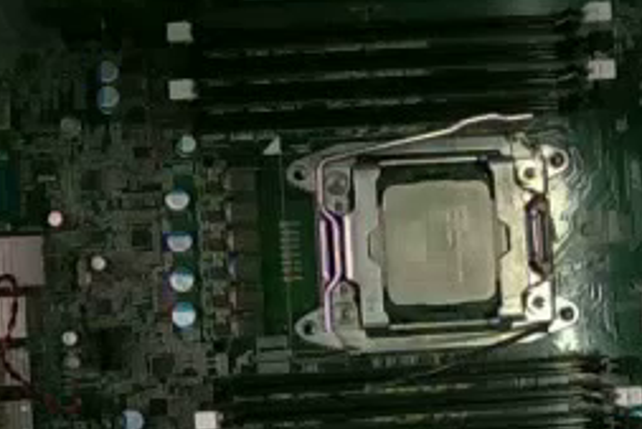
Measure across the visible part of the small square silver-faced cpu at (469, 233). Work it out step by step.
Real span ≈ 8.5 cm
Edge pixels: (319, 241), (554, 230)
Span in pixels = √((554 - 319)² + (241 - 230)²) = 235 px
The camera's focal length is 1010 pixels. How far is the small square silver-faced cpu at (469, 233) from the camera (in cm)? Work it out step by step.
Depth = focal length × real span / span in pixels = 1010 × 8.5 / 235 = 36.5 cm
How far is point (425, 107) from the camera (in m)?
0.36
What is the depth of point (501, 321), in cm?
35.9
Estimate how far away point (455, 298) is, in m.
0.36
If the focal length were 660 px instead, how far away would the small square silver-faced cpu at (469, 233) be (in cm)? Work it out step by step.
Depth = focal length × real span / span in pixels = 660 × 8.5 / 235 = 23.9 cm
